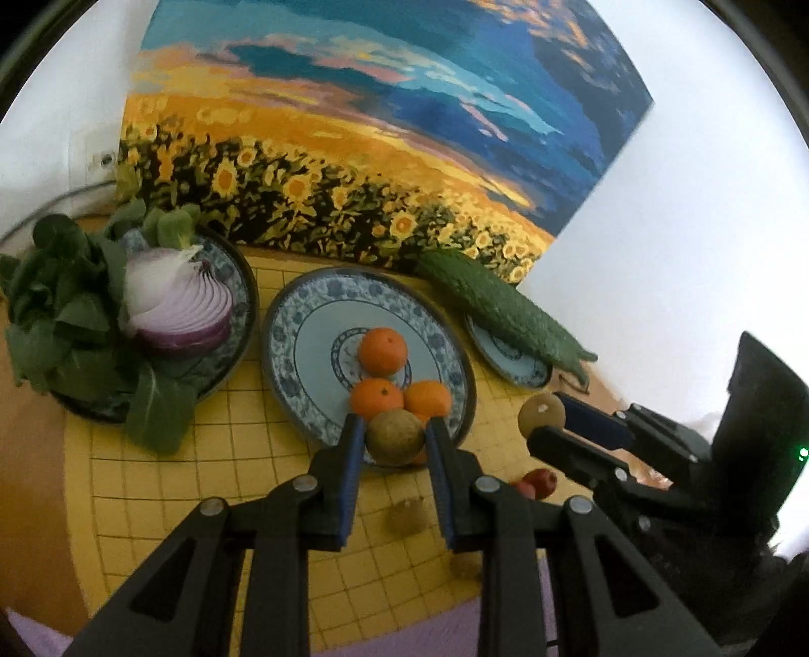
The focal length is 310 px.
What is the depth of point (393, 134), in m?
0.211
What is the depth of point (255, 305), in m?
0.197
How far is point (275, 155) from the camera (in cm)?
19.7
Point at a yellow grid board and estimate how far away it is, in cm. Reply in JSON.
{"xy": [167, 485], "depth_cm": 12.4}
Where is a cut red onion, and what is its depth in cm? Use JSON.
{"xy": [177, 308], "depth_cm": 13.2}
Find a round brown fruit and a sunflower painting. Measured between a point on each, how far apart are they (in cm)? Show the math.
Round brown fruit: pixel (396, 436), depth ≈ 11.6 cm
Sunflower painting: pixel (354, 151), depth ≈ 21.5 cm
Offset in the image plane ≈ 19.4 cm
Depth offset = 21.5 − 11.6 = 9.9 cm
Total distance = √(offset in the image plane² + depth offset²) = √(19.4² + 9.9²) = 21.8 cm
